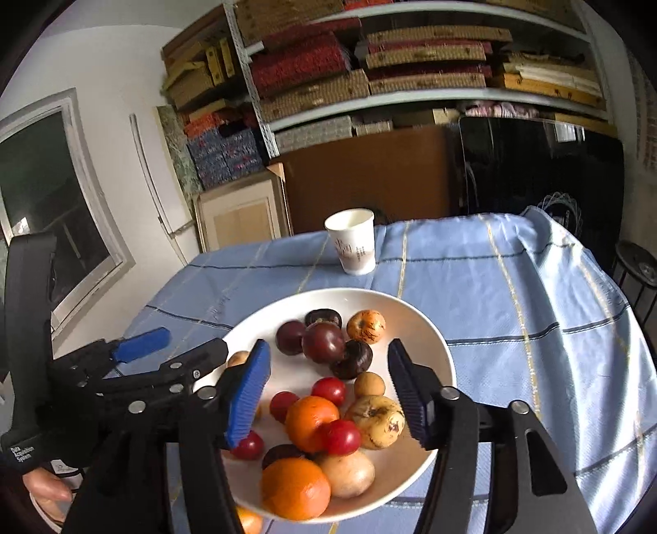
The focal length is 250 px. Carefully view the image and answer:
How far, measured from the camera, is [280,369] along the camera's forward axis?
0.268 metres

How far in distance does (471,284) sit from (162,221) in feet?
5.113

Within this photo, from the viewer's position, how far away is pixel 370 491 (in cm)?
12.8

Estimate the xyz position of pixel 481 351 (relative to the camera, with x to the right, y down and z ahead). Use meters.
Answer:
(0.157, 0.074, 0.223)

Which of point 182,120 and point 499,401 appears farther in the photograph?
point 182,120

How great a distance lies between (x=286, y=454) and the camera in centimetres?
16.0

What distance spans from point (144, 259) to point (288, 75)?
1.210 m

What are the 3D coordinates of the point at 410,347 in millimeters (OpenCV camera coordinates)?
(80, 67, 238)

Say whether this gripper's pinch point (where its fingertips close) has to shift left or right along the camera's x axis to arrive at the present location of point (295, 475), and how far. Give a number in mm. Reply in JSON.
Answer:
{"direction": "left", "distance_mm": 22}

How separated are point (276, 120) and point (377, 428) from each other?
4.294 ft

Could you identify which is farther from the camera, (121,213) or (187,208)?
(187,208)

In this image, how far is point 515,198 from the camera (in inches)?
32.91

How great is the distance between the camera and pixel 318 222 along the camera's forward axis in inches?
50.54

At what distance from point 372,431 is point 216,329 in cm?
29.8

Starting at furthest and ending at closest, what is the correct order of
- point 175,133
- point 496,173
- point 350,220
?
point 175,133 → point 496,173 → point 350,220

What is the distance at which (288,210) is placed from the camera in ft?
4.027

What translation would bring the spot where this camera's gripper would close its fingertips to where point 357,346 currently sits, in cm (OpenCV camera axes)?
(2.5, 2.7, 10.7)

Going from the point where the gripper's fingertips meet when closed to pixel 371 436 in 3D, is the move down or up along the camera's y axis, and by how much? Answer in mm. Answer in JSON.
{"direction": "down", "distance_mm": 73}

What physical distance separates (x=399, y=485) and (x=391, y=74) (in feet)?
4.196

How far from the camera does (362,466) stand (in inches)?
5.46

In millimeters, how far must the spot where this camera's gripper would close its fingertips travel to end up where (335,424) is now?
63

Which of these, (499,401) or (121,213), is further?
(121,213)

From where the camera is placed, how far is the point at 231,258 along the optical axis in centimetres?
56.5

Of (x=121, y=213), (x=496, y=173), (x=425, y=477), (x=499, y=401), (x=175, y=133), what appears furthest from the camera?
(x=175, y=133)

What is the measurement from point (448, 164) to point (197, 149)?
1.468 m

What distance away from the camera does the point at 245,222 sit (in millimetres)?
1317

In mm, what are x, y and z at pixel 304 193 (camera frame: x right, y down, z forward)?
(-128, -438, 1223)
